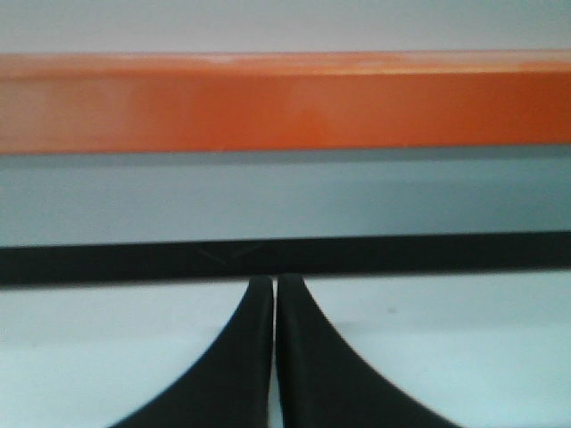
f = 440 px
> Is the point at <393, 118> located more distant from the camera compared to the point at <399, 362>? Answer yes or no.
no
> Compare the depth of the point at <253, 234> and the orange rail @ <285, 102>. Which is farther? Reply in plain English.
Out of the point at <253, 234> and the orange rail @ <285, 102>, the one further from the camera is the point at <253, 234>.
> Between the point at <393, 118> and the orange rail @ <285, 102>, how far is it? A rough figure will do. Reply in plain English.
The distance of the orange rail @ <285, 102> from the point at <393, 118> is about 0.03 meters.
